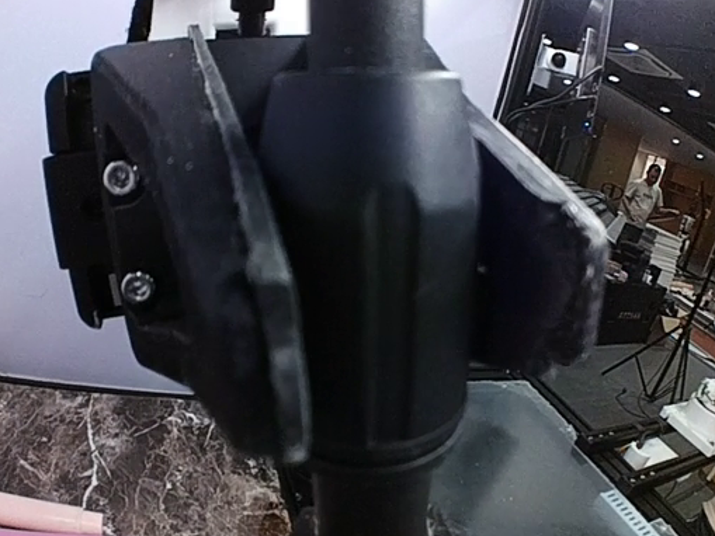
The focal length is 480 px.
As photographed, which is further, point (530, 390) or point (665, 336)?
point (665, 336)

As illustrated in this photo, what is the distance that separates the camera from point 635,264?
346.5 centimetres

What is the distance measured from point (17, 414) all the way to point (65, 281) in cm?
19.1

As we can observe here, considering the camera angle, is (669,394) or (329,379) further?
(669,394)

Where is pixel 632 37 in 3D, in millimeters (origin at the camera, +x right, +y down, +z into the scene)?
(2540, -2140, 3601)

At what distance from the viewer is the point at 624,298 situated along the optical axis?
328.6 centimetres

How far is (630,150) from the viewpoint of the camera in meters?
4.031

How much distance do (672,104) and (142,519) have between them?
492.2cm

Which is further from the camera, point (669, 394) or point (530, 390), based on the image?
point (669, 394)

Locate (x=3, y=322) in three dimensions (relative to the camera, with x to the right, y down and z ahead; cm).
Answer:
(-50.3, 7.6, 55.5)

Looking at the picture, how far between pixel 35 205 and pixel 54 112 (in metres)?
0.550

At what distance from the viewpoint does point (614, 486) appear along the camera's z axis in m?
0.629

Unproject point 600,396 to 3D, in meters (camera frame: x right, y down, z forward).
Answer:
(1.470, 0.777, 2.595)

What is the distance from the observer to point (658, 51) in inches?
139.54

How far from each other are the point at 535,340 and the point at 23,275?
68.6 centimetres

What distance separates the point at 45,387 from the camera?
0.538 m

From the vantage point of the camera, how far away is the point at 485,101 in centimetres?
66.4

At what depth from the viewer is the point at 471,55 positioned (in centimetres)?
62.8

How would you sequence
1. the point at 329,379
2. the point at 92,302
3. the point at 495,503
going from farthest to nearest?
the point at 495,503 → the point at 92,302 → the point at 329,379

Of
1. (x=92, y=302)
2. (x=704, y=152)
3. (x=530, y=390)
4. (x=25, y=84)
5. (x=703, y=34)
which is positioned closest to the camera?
(x=92, y=302)

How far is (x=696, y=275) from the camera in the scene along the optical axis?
3.869 m

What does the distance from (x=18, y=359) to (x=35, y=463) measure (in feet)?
0.746

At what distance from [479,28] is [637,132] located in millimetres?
4291
